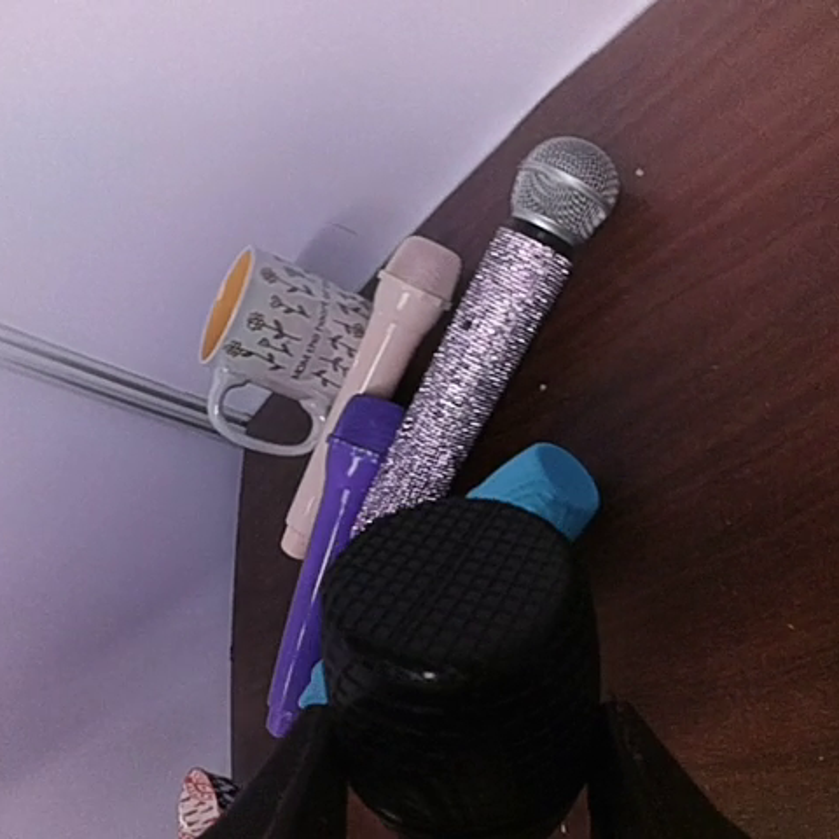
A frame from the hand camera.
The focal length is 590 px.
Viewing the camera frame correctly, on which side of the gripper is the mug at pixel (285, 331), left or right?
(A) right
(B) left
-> (B)
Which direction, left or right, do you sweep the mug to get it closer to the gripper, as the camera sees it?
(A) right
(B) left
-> (A)
